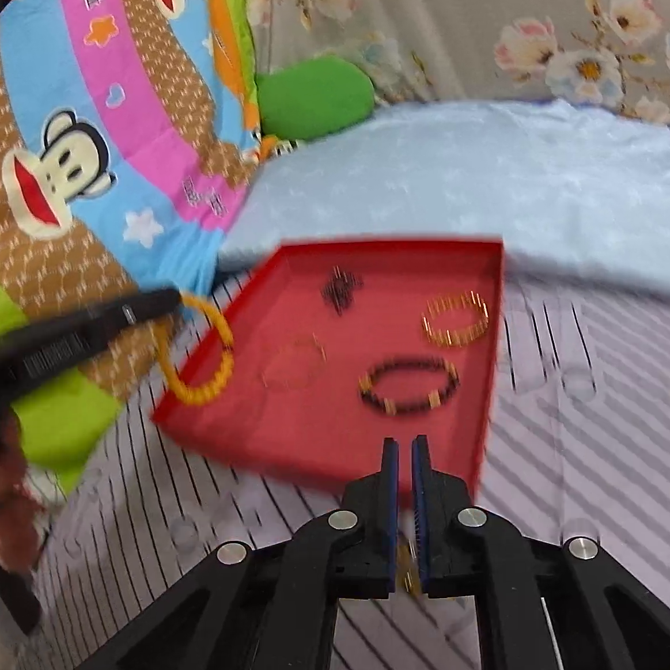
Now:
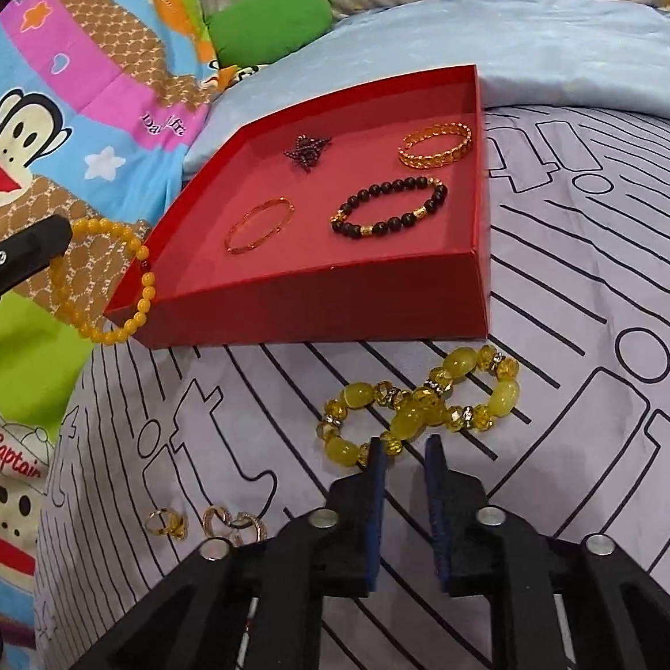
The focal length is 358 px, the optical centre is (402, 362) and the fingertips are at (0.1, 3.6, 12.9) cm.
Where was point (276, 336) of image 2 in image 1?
[309, 483]
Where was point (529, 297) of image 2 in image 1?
[506, 490]
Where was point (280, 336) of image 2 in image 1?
[312, 484]
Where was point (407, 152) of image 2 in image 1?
[429, 324]
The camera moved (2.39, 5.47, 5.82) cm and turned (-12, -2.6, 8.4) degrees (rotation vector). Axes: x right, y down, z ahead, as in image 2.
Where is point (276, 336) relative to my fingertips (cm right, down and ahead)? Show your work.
In image 1: (309, 483)
Lens distortion: too large to triangulate
Depth ~ 17.0 cm
Right of the camera ~ -6.2 cm
Down from the camera ~ -1.3 cm
From the fingertips = (right, down, depth) - fingertips = (-6.2, -1.3, 17.0) - (0.1, 3.6, 12.9) = (-6.3, -4.9, 4.1) cm
Between the fingers? no
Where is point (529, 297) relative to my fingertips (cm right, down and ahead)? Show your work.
In image 1: (506, 490)
Lens distortion: too large to triangulate
Depth ~ 15.0 cm
Right of the camera ~ 5.6 cm
Down from the camera ~ -2.9 cm
From the fingertips = (right, down, depth) - fingertips = (5.6, -2.9, 15.0) - (0.1, 3.6, 12.9) = (5.5, -6.5, 2.1) cm
Between the fingers? no
